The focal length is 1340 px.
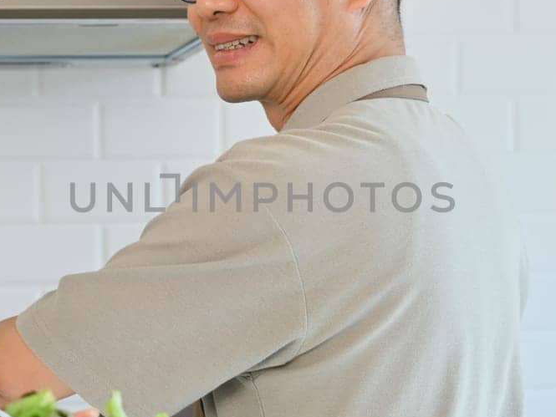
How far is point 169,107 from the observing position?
2460mm

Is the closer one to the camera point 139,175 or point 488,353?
point 488,353

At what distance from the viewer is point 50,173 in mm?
2427

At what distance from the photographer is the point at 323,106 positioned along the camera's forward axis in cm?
158

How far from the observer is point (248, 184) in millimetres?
1358

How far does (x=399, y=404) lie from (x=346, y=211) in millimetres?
209

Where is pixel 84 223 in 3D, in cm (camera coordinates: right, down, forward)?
(-35, 3, 244)

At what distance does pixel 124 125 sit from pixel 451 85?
2.03 ft

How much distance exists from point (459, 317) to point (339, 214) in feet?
0.59

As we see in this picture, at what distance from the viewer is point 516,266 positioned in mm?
1525

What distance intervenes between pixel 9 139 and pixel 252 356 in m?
1.21

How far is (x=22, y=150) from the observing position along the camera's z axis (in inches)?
95.1

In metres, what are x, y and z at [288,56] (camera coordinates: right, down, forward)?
(0.01, -0.19, 1.64)

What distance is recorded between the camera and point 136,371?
1315mm

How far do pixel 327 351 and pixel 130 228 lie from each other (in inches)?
45.0

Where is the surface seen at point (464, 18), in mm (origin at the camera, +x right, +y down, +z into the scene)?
(351, -357, 2531)

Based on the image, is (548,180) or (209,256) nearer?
(209,256)

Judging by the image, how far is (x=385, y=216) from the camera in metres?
1.35

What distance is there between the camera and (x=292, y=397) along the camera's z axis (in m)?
1.36

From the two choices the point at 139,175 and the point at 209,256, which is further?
the point at 139,175

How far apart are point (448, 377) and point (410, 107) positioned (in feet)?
1.04
